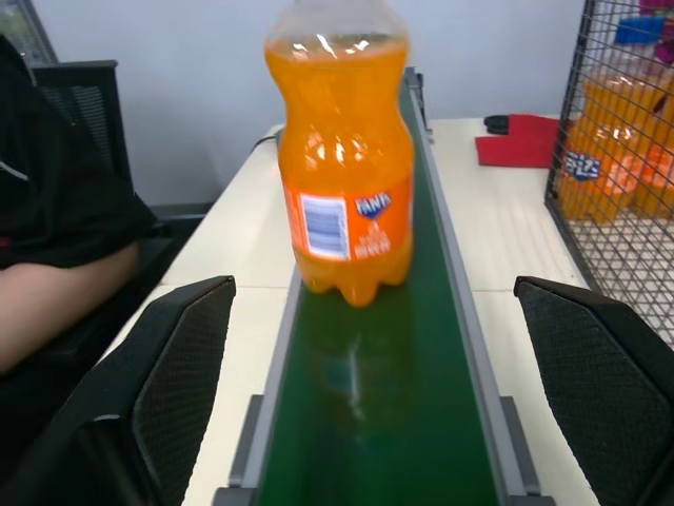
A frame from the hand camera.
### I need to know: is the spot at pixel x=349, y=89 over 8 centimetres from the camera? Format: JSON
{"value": true}

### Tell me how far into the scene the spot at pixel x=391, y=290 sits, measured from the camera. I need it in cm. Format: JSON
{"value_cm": 20.1}

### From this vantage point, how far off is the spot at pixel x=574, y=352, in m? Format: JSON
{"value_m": 0.078}

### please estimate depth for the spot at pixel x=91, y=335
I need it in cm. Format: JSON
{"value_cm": 48.4}

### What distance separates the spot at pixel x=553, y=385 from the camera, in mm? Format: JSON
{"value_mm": 86}

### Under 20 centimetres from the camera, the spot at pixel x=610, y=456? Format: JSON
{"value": true}

